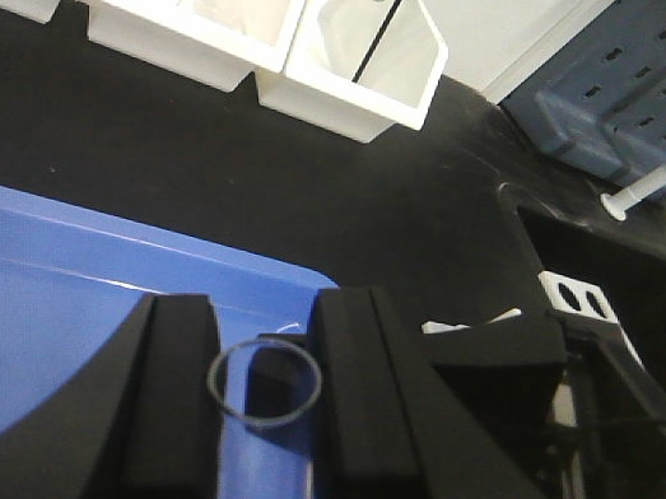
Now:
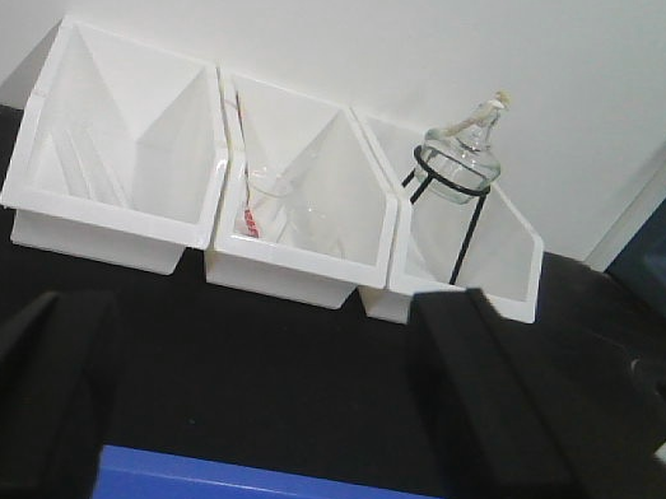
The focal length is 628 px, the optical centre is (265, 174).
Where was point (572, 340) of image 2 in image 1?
[452, 157]
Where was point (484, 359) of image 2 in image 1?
on the gripper
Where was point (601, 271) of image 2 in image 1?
[495, 103]
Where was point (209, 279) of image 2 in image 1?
[91, 36]
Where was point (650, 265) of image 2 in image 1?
[541, 102]
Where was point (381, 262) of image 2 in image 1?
[281, 43]
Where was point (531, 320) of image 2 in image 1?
[418, 127]
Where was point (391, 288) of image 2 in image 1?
[288, 73]
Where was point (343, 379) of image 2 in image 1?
[223, 156]
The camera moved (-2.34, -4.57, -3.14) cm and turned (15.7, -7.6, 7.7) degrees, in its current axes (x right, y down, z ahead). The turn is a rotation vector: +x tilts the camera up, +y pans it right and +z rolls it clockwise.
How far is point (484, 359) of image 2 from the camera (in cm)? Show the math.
Same point in image 1: it moves with the camera, so can't triangulate
Depth ≈ 9.2 cm
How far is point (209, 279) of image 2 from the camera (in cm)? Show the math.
Same point in image 1: (91, 36)
Lens distortion: small
Without the rotation = (91, 36) rotated by (-15.7, 7.6, -7.7) degrees = (176, 229)
Parallax in y = 229 - 279 = -50 px
Pixels from centre = 229 - 174 = 55 px
Depth = (focal length * move down - pixels from centre * move ahead) / parallax = (628 * (-4.57) - 55 * (-3.14)) / (-50) = (-2869.96 - (-172.7)) / (-50) = -2697.26 / (-50) = 53.9 cm
